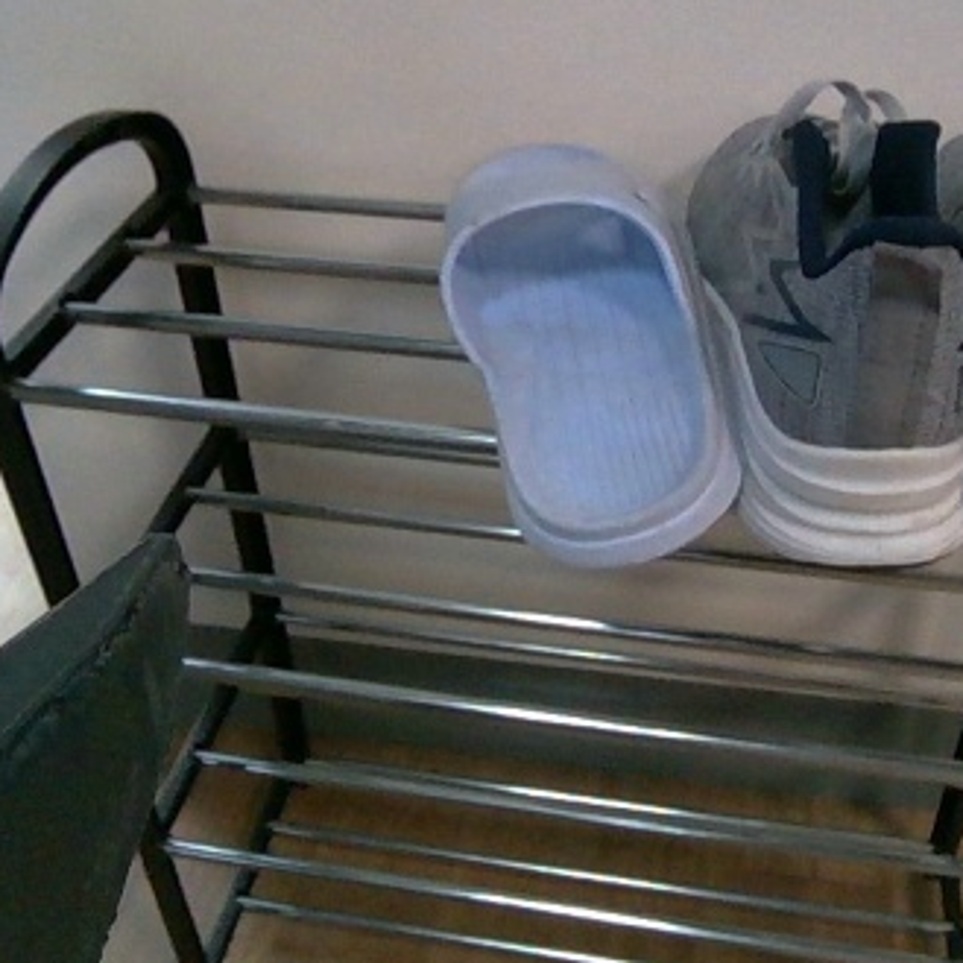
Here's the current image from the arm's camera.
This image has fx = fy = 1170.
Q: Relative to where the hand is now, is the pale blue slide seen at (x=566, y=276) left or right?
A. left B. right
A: A.
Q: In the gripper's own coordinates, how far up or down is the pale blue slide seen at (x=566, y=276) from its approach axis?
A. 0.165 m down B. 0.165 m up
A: A.
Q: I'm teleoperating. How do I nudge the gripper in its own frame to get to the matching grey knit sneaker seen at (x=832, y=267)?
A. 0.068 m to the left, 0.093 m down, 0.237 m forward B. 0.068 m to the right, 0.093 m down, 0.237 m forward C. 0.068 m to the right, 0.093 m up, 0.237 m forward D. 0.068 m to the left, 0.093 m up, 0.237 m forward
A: B.
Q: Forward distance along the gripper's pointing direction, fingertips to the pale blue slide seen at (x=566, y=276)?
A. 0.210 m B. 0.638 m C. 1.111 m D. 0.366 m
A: D.
